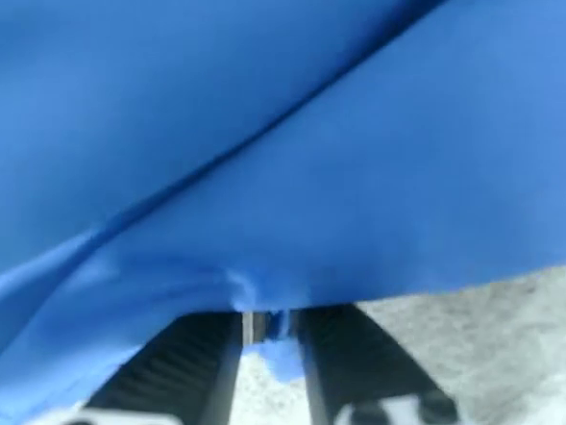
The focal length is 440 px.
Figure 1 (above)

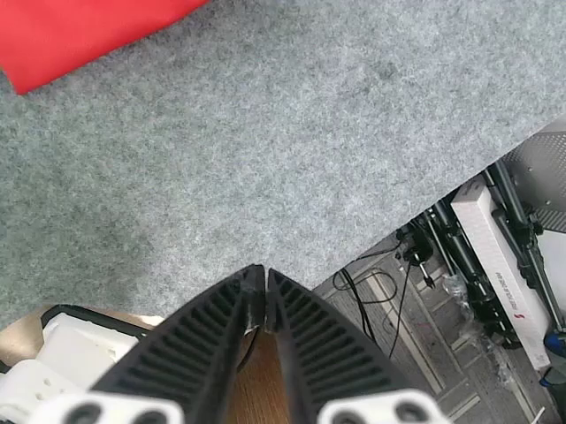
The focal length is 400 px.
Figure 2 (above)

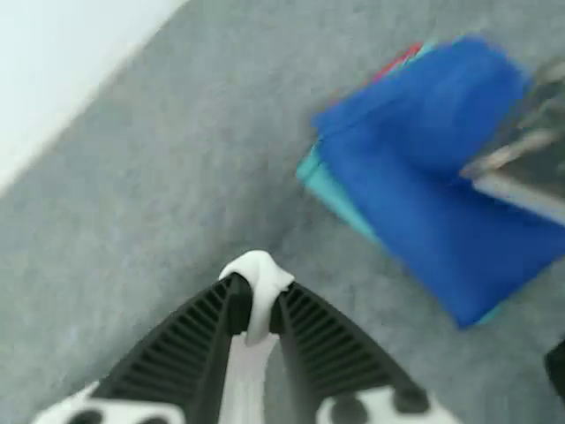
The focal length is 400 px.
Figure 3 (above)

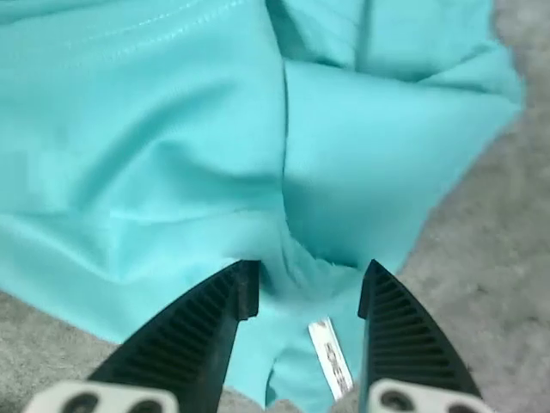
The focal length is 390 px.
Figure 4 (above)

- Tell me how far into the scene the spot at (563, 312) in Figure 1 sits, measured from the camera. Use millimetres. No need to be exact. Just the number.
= 140
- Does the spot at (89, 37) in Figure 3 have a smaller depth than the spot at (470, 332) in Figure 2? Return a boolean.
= true
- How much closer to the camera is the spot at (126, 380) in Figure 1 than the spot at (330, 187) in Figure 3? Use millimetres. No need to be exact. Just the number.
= 199
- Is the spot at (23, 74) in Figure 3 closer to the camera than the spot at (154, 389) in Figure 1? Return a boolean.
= false
